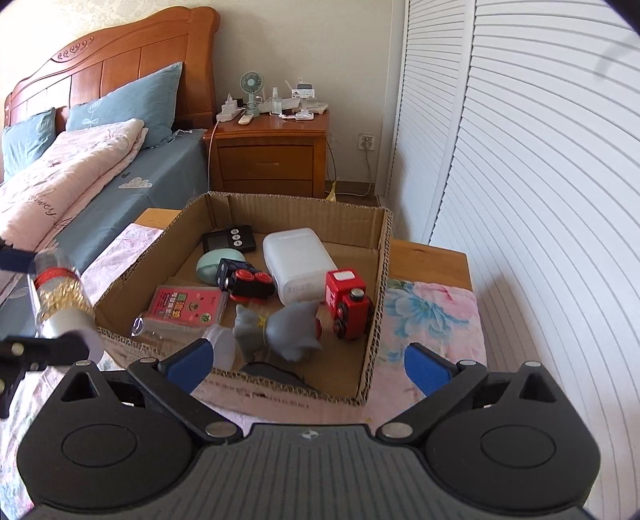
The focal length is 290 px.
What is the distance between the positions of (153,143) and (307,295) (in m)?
1.081

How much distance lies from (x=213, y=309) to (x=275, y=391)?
14.1 centimetres

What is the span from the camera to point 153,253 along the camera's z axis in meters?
0.305

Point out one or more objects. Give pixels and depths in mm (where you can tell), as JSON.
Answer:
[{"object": "clear jar", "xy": [180, 334]}, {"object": "small green fan", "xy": [252, 90], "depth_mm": 1076}, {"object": "mint oval case", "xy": [210, 266], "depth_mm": 326}]

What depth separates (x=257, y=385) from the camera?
180 mm

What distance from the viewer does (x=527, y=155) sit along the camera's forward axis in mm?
328

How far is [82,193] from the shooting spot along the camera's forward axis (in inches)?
27.84

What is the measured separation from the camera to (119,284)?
0.256m

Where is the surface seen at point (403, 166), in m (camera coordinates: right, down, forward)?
(0.399, -0.464, 1.172)

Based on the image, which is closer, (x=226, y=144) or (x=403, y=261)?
(x=403, y=261)

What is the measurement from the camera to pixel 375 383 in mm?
261

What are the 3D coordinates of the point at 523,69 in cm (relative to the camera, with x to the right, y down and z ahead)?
(32.5, -31.2, 28.0)

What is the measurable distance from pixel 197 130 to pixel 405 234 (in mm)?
986

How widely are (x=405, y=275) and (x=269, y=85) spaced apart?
126.1cm

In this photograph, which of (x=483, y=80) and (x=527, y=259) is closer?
(x=527, y=259)

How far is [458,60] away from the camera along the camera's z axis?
1.688 feet

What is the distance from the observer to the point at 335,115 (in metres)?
1.309

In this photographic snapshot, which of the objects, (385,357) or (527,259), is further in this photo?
(527,259)
